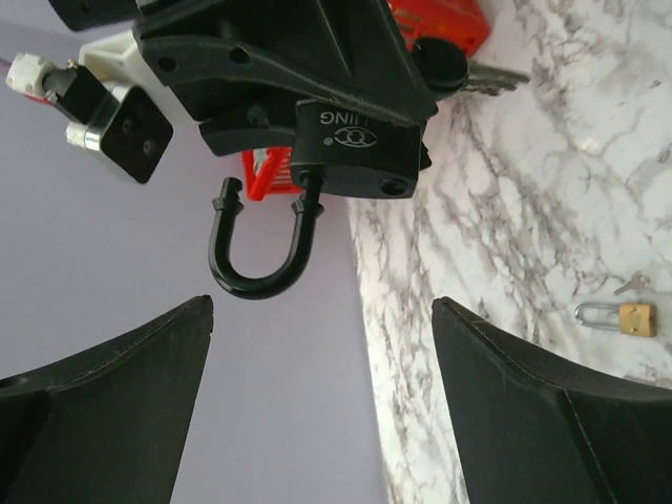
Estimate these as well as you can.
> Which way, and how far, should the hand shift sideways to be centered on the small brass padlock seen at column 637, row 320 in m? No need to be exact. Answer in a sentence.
Compared with the fingertips, the small brass padlock seen at column 637, row 320 sits off to the side by 0.28 m right.
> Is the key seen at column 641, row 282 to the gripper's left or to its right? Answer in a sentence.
In the photo, the key seen at column 641, row 282 is found to the right of the gripper.
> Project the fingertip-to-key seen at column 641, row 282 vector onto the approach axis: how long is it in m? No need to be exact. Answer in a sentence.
Looking down the gripper's axis, the fingertips are behind the key seen at column 641, row 282 by 0.15 m.
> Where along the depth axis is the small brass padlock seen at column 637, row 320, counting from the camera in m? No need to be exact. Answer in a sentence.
From the lens, the small brass padlock seen at column 637, row 320 is about 0.37 m away.
